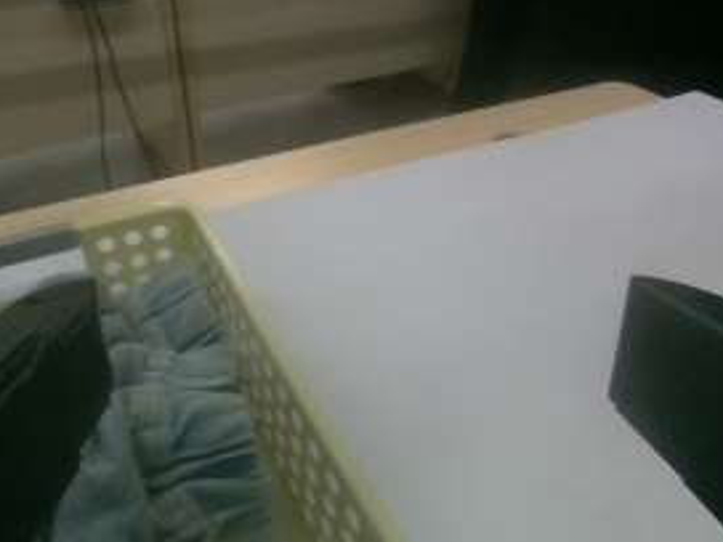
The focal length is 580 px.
Camera-to-basket wall at (272, 346) range? Measure in millimeters.
It's about 240 mm away.

Camera-to-cloth at (168, 466) range? Measure in millimeters.
It's about 205 mm away.

Camera-to-spot at pixel (676, 312) range? Measure in millimeters.
It's about 86 mm away.

